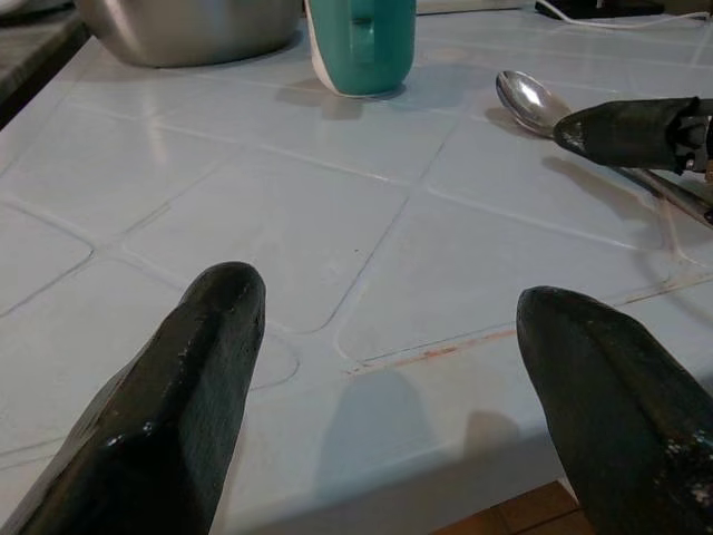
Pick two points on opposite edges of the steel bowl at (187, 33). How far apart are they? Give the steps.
Actual size: about 19.6 cm
Opposite edges: (95, 33), (293, 33)
Apparent size = 293 - 95 = 198 px
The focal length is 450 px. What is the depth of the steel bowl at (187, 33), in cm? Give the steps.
Depth = focal length * actual size / apparent size = 450 * 19.6 / 198 = 44.5 cm
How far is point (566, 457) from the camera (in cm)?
8.0
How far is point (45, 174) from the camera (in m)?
0.259
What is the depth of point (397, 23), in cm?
30.0
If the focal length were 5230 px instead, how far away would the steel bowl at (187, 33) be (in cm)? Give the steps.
Depth = focal length * actual size / apparent size = 5230 * 19.6 / 198 = 517.7 cm
